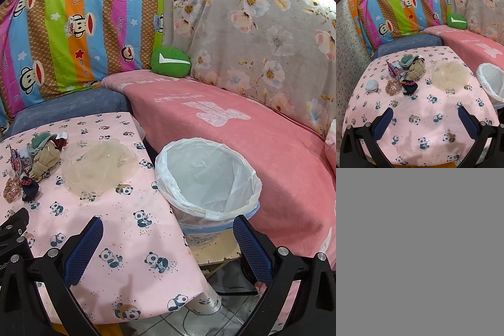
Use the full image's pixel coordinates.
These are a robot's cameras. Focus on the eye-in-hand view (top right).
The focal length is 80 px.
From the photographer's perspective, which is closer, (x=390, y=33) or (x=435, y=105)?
(x=435, y=105)

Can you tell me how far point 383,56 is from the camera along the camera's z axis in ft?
1.949

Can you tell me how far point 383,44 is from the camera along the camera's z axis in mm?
871

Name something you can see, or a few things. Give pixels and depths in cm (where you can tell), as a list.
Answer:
- sheer beige net [450, 76]
- white liner [495, 84]
- panda-print table [424, 122]: 21.4 cm
- striped monkey-print cushion [401, 19]: 73.5 cm
- blue seat cushion [409, 44]: 72.0 cm

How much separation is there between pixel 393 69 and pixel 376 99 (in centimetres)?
14.7

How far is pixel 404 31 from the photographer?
35.04 inches

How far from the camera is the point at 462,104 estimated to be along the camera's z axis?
23.1 cm

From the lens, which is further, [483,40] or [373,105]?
[483,40]

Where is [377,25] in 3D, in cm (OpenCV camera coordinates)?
(-51.8, -69.7, 65.5)

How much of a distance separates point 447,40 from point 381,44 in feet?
2.665

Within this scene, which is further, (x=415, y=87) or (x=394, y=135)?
(x=415, y=87)

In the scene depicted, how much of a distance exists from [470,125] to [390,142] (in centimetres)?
22.4

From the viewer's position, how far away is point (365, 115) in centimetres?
24.9

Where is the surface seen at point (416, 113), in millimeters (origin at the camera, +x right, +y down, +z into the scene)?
(-11, 92, 239)

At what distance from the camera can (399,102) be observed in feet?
0.907

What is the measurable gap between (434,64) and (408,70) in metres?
0.139

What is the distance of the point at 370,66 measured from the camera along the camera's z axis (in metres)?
0.531

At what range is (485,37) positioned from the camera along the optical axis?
64.8 centimetres
